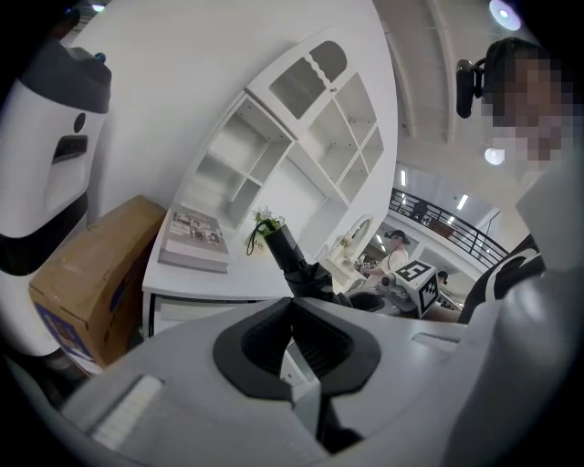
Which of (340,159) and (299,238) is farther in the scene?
(299,238)

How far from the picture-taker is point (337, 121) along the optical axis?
0.67 metres

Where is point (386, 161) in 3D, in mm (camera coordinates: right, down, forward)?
(1304, -974, 1576)

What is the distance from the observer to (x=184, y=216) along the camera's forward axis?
368mm

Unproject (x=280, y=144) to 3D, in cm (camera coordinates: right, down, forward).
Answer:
(-5.8, -42.7, 60.5)

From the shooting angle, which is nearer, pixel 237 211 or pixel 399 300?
pixel 399 300

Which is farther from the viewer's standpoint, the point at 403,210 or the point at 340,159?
the point at 403,210

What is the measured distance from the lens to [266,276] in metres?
0.46

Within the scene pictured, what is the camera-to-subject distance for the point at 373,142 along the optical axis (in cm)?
96.6

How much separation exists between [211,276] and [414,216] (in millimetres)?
5575

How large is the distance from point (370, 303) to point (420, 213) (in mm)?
5438

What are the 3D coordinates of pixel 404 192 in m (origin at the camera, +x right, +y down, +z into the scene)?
(4.087, -1.421, 4.110)

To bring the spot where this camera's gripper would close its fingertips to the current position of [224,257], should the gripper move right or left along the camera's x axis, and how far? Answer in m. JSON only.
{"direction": "left", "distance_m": 0.187}

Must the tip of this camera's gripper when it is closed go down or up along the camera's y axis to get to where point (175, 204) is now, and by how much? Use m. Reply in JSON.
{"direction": "up", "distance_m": 0.147}

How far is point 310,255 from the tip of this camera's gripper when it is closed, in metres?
1.06

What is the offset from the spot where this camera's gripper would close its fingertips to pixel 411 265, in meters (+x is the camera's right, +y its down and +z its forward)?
(0.228, 0.015, 0.110)

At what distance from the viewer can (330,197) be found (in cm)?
114.4

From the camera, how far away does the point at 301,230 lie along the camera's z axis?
49.11 inches

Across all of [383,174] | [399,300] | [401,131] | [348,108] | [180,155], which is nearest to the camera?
[399,300]

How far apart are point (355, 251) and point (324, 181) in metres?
1.66

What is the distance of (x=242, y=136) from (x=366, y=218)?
6.096 ft

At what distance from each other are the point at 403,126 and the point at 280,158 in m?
5.68

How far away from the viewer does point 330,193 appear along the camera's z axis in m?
1.04

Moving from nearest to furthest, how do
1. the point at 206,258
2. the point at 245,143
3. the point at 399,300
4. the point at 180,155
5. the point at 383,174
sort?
1. the point at 399,300
2. the point at 206,258
3. the point at 180,155
4. the point at 245,143
5. the point at 383,174

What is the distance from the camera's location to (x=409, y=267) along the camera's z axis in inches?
8.60

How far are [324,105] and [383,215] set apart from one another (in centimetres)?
254.7

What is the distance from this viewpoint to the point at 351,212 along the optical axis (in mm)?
1620
